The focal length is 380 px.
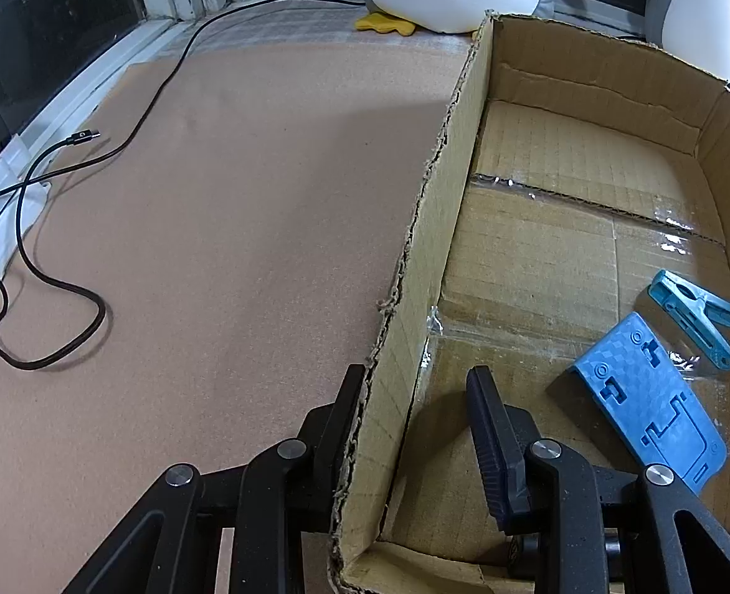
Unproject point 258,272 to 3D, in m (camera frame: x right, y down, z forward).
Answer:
(-0.048, -0.010, 0.168)

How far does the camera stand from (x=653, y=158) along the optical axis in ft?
0.57

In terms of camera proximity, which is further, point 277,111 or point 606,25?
point 606,25

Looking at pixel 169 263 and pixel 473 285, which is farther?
pixel 169 263

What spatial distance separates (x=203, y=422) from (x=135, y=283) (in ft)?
0.28

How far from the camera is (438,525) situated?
0.11 meters

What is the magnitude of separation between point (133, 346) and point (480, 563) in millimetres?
167

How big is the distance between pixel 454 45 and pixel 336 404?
30.3 cm

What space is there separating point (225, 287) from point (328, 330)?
0.176 ft

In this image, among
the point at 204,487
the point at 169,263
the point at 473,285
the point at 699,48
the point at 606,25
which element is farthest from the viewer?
the point at 606,25

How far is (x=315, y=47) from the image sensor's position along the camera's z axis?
27.4 centimetres

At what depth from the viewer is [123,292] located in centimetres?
17.1

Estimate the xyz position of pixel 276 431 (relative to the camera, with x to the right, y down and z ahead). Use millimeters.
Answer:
(-34, 49, 133)

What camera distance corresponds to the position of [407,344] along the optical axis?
0.10 m

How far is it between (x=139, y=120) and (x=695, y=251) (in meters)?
0.39

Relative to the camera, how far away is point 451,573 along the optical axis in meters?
0.09

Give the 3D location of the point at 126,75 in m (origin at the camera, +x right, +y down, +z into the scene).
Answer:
(-0.267, -0.226, 0.301)

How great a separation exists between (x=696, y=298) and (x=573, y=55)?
15.5 cm

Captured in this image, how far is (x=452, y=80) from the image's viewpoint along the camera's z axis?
23.2 cm

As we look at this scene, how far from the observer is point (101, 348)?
157 mm

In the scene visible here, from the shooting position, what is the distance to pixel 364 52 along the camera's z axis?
26.2 cm

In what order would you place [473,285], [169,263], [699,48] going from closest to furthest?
[473,285] → [169,263] → [699,48]

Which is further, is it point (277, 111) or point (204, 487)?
point (277, 111)
